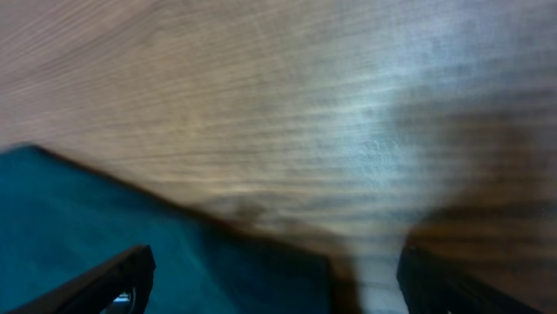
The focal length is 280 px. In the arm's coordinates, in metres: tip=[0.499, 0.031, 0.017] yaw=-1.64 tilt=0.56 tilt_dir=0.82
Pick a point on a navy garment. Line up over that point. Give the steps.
Navy garment: pixel (76, 216)
Where the gripper would land: (301, 235)
Offset right in the picture ~ -0.166 m
Offset up in the picture ~ -0.017 m (measured parallel to the ground, though from here the point appears above the landing spot)
Picture right, in the arm's axes = (cos(yaw), sin(yaw)) = (cos(-1.64), sin(-1.64)) = (-0.069, -0.998)
Picture up, in the arm's axes = (-sin(yaw), cos(yaw)) = (0.998, -0.069)
Move = offset right * picture right + offset up * picture up = -0.166 * (-0.069, -0.998) + (-0.017) * (0.998, -0.069) = (-0.006, 0.167) m
Goal = tip + move = (0.499, 0.031) + (-0.006, 0.167) = (0.493, 0.198) m
Distance to move = sqrt((-0.006)**2 + 0.167**2) = 0.167 m
Lined up already (within 0.02 m)? 0.167 >= 0.02, so no
